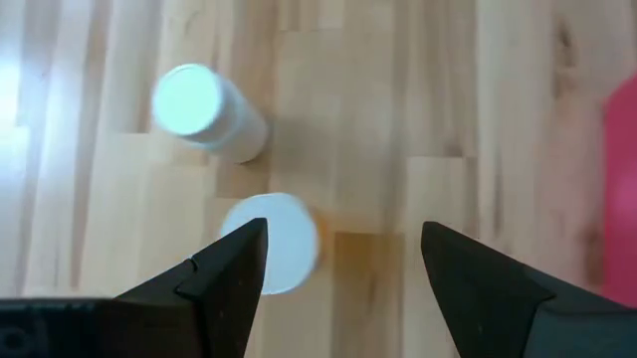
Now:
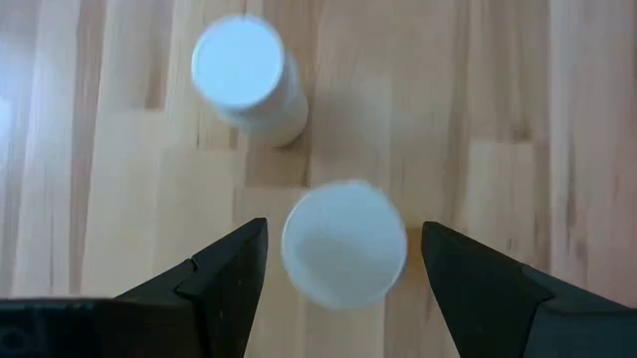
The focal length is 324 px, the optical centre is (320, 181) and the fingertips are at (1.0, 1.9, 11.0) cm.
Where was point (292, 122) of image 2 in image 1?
[249, 143]
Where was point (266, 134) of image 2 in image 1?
[225, 153]
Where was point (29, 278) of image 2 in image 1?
[38, 279]
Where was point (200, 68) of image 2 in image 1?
[159, 104]
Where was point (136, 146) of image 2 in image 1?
[127, 164]
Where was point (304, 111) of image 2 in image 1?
[261, 134]
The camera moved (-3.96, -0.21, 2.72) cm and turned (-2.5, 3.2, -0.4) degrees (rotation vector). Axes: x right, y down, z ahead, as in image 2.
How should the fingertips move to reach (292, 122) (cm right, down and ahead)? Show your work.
In image 1: (249, 143)
Lens distortion: small
Without the rotation = (249, 143) rotated by (2.5, -3.2, 0.4) degrees = (230, 127)
Shift in x = 230 - 292 = -62 px
Pixels from centre = 230 - 320 = -90 px
Depth = (focal length · move right - pixels from centre · move ahead) / shift = (324 · (-3.96) - (-90) · 2.72) / (-62) = (-1283.04 - (-244.8)) / (-62) = -1038.24 / (-62) = 16.7 cm
Right of the camera = (x - centre x) · depth / focal length = (292 - 320) · 16.7 / 324 = -1.4 cm
Down from the camera = (y - centre y) · depth / focal length = (122 - 181) · 16.7 / 324 = -3.0 cm
Offset = (right, down, depth) - fingertips = (-1.4, -3.0, 16.7) - (1.0, 1.9, 11.0) = (-2.4, -4.9, 5.7) cm
If I closed now, would that point be between the fingertips? no
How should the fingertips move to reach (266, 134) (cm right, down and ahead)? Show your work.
In image 1: (225, 153)
Lens distortion: small
Without the rotation = (225, 153) rotated by (2.5, -3.2, 0.4) degrees = (205, 137)
Shift in x = 205 - 266 = -61 px
Pixels from centre = 205 - 320 = -115 px
Depth = (focal length · move right - pixels from centre · move ahead) / shift = (324 · (-3.96) - (-115) · 2.72) / (-61) = (-1283.04 - (-312.8)) / (-61) = -970.24 / (-61) = 15.9 cm
Right of the camera = (x - centre x) · depth / focal length = (266 - 320) · 15.9 / 324 = -2.6 cm
Down from the camera = (y - centre y) · depth / focal length = (134 - 181) · 15.9 / 324 = -2.3 cm
Offset = (right, down, depth) - fingertips = (-2.6, -2.3, 15.9) - (1.0, 1.9, 11.0) = (-3.6, -4.2, 4.9) cm
If I closed now, would that point be between the fingertips? no
